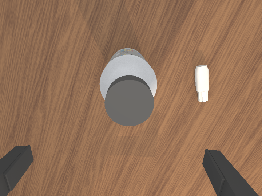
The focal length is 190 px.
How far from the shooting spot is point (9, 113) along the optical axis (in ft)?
0.873

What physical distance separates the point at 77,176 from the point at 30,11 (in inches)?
9.78

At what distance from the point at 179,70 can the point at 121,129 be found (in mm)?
119

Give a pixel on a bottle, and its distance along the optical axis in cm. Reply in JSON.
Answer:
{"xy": [128, 90], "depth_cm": 11.0}

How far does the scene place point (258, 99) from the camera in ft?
0.882

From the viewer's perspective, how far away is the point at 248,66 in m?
0.253

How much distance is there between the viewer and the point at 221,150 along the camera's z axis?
0.295 m

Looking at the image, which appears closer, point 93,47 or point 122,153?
point 93,47

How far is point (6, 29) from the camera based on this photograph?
23.0 centimetres

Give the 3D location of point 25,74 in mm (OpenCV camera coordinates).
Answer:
(-141, -31, 249)

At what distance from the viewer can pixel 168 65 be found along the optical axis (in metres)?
0.250

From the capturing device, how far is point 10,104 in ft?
0.858

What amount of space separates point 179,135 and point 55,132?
0.187 metres

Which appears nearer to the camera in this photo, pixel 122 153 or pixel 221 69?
pixel 221 69

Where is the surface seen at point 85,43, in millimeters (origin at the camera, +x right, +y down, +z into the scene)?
(-58, -69, 238)

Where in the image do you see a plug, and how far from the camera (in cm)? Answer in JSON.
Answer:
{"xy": [202, 82], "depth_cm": 24.7}

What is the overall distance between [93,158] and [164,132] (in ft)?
0.386

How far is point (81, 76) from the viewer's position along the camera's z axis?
0.825 feet
